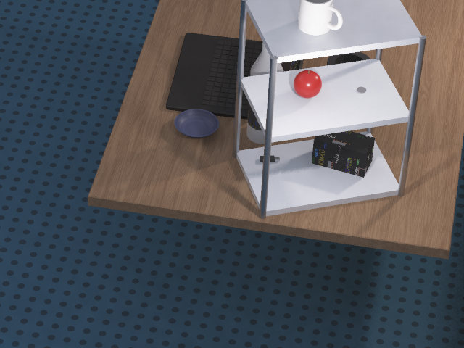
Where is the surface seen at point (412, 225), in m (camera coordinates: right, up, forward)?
(0.401, -0.115, 3.880)

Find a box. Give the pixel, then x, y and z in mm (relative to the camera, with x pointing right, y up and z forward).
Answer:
(344, 151), at (254, 50, 3949)

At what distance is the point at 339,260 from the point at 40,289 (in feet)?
2.640

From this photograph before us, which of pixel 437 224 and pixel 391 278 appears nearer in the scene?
pixel 437 224

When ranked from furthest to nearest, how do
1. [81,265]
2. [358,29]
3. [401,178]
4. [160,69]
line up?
[81,265] → [160,69] → [401,178] → [358,29]

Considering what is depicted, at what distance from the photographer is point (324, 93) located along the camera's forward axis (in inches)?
151.92

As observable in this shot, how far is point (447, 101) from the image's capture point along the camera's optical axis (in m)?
4.232

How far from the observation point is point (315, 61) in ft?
14.213

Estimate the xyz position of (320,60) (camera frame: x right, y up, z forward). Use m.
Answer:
(0.219, 0.282, 4.335)

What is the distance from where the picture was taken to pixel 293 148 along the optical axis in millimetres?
4045

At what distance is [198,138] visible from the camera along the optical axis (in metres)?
4.061

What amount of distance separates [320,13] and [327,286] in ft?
3.827

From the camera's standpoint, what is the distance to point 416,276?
4.648 metres

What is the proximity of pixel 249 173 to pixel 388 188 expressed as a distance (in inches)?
12.51

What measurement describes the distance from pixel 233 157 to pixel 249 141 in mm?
73

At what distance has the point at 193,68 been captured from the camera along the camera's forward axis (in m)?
4.268

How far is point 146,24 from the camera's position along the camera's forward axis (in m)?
5.473

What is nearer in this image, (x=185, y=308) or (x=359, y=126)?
(x=359, y=126)
